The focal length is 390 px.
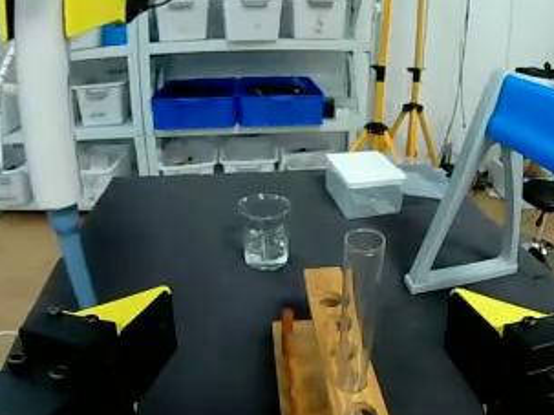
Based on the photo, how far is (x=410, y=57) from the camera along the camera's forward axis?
2240 millimetres

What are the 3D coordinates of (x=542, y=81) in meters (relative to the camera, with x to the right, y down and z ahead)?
(1.562, -0.709, 1.798)

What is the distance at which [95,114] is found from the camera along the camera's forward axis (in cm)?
187.6

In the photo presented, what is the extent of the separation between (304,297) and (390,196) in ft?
0.821

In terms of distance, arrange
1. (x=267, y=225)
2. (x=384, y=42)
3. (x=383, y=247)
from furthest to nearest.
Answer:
(x=384, y=42), (x=267, y=225), (x=383, y=247)

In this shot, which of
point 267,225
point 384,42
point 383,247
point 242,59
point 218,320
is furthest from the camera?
point 242,59

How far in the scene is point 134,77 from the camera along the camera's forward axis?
173.6 centimetres

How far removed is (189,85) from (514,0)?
7.813ft

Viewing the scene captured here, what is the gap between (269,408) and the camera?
0.316 m

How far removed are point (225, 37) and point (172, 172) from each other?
2.477 ft

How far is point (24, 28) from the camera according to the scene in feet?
0.363

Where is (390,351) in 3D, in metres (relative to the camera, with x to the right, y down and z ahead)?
(0.113, 0.152, 0.368)

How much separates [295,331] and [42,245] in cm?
195.2

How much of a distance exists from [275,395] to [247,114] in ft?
5.319

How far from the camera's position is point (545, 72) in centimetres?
183.5

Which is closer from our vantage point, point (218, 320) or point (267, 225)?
point (218, 320)

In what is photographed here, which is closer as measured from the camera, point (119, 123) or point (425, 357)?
point (425, 357)

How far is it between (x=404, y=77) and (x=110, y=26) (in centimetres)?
180.2

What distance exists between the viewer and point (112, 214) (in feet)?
2.064

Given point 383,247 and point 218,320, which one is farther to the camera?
point 218,320

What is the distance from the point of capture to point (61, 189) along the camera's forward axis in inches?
5.86

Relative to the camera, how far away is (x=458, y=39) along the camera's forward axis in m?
2.232

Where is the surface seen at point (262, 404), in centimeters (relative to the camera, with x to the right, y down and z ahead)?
(-1.7, 18.1, 32.0)
